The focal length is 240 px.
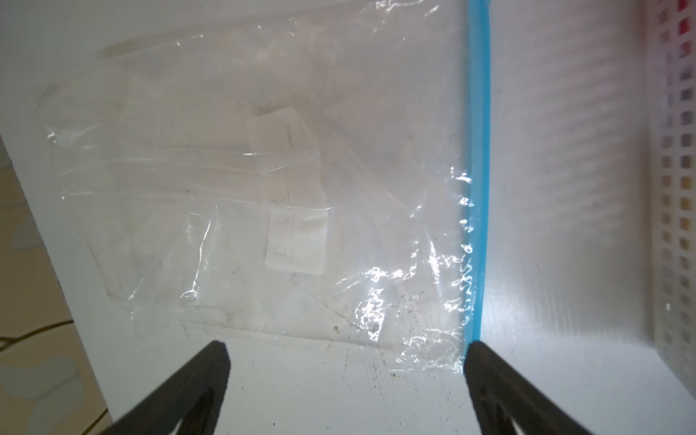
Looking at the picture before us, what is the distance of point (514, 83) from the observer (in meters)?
0.165

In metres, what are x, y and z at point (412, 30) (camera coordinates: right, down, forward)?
(0.047, -0.124, 0.173)

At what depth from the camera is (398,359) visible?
21.2cm

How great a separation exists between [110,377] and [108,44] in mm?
336

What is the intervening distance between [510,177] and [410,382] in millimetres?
179

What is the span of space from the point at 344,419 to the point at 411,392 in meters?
0.072

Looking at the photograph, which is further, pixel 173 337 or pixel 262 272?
pixel 173 337

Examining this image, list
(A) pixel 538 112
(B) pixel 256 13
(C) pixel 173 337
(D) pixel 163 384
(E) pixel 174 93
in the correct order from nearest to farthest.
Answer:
(D) pixel 163 384, (A) pixel 538 112, (B) pixel 256 13, (E) pixel 174 93, (C) pixel 173 337

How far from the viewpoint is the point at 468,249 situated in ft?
0.615

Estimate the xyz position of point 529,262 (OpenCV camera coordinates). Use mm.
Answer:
(136, 32, 181)

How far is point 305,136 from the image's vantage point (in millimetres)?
199

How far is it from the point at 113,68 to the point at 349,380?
34.8 centimetres

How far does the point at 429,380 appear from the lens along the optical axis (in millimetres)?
210

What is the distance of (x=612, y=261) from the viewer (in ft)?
0.557

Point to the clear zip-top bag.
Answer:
[264, 189]

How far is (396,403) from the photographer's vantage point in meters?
0.219

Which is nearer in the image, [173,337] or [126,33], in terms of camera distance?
[126,33]

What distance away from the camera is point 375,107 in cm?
18.5
